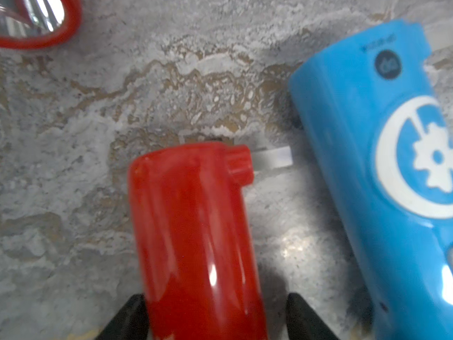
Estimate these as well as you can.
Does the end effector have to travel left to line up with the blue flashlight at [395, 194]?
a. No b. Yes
a.
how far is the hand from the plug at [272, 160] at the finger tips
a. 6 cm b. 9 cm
a.
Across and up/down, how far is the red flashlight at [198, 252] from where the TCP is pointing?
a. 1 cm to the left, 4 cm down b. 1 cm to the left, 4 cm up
b.
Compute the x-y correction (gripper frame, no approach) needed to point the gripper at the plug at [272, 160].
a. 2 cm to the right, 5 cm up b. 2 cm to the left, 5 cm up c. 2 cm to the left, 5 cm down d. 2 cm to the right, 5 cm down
a.
